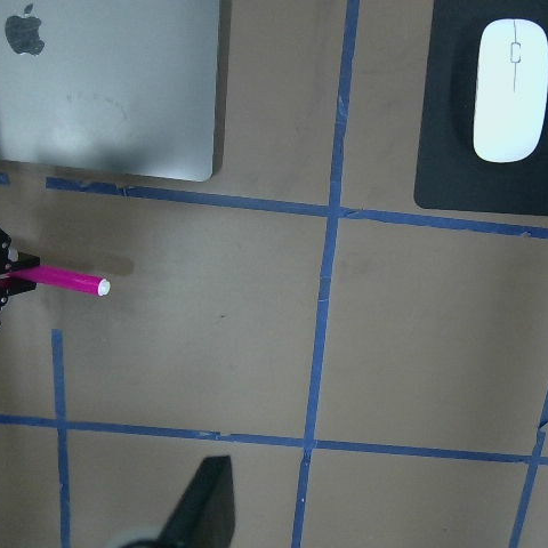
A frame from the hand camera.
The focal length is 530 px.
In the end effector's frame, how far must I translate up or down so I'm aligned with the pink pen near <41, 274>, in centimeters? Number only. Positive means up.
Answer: 2.6
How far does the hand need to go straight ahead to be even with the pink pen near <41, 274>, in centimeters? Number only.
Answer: 28.7
